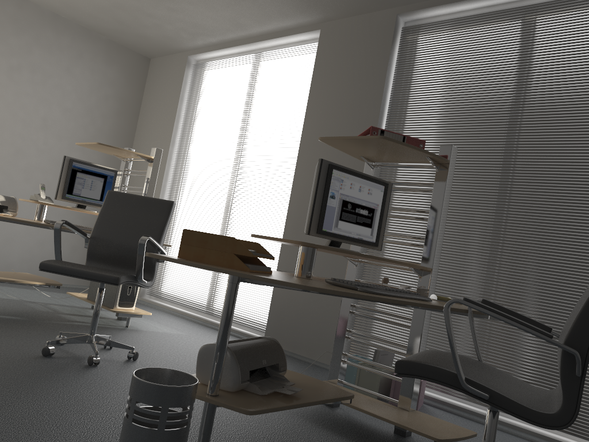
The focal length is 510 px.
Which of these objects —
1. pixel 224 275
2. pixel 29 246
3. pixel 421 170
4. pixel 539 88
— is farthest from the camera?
pixel 29 246

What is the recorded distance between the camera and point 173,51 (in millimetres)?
6145

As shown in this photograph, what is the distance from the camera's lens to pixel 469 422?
3.19 metres

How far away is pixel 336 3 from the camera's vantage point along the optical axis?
4326mm

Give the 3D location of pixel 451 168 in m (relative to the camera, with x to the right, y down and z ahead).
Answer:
(0.85, -0.29, 2.77)

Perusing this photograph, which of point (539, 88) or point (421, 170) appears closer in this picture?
point (539, 88)

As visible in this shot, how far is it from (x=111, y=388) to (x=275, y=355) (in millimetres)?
977

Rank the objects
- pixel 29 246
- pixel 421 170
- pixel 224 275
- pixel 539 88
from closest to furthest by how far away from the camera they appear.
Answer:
1. pixel 539 88
2. pixel 421 170
3. pixel 224 275
4. pixel 29 246

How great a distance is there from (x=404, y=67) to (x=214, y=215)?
252 cm

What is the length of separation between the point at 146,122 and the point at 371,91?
10.8 ft

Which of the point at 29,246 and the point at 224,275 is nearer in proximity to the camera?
the point at 224,275

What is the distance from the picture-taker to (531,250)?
3.28 m

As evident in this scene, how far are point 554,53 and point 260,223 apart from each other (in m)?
2.88

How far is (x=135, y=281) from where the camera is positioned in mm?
3072

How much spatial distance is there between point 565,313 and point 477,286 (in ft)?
1.84

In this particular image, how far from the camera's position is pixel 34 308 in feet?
14.1

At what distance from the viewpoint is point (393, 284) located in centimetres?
387

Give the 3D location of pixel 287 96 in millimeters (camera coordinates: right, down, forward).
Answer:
(-70, -1215, 4978)

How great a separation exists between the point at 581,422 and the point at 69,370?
9.50 ft

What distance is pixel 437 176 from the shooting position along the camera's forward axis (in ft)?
9.11

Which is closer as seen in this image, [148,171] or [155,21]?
[148,171]

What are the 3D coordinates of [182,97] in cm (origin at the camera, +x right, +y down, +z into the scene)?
(-133, -146, 602)

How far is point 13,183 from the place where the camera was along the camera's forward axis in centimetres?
546
